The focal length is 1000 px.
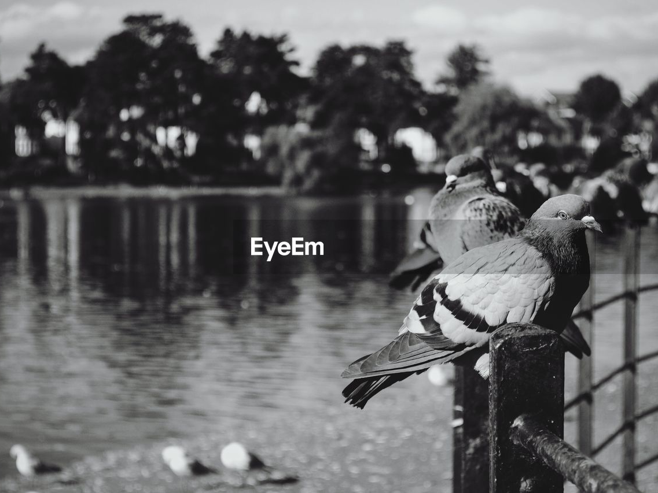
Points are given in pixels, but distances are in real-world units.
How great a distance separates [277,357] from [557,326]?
72.2ft

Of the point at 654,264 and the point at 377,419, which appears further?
the point at 654,264

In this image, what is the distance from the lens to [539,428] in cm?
182

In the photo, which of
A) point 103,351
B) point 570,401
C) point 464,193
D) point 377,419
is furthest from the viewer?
point 103,351

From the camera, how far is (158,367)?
23643 mm

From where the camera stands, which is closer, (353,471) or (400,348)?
(400,348)

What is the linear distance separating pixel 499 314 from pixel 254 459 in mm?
10891

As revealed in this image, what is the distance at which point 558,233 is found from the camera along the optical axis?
2.08 m

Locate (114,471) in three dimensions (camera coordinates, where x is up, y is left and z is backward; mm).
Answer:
(-3203, 3046, -14244)

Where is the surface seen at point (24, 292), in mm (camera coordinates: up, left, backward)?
(-1650, 10981, -36173)

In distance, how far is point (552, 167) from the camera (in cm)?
478

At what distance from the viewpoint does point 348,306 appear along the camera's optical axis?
31728mm

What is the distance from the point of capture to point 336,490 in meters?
11.4

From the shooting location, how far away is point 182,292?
121ft

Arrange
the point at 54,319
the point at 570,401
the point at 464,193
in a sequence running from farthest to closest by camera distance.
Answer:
the point at 54,319 → the point at 570,401 → the point at 464,193

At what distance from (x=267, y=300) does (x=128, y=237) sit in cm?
2586

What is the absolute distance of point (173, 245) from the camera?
5385cm

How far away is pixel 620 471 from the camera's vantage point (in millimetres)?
10065

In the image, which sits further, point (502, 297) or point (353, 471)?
point (353, 471)

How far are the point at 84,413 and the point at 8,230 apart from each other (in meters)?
45.0

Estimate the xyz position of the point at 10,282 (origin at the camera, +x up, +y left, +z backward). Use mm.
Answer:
(-1399, 12232, -38474)

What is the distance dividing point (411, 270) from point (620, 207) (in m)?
2.19

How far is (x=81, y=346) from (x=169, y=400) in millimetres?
6776
